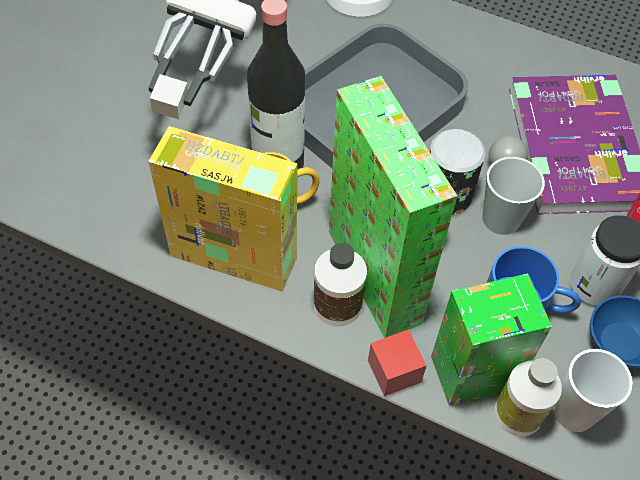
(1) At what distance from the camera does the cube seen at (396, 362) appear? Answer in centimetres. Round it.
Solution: 104
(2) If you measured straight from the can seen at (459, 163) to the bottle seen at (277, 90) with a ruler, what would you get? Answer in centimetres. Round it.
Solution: 26
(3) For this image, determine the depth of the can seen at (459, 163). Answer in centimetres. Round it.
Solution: 114
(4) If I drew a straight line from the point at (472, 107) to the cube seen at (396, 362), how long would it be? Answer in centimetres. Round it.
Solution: 48
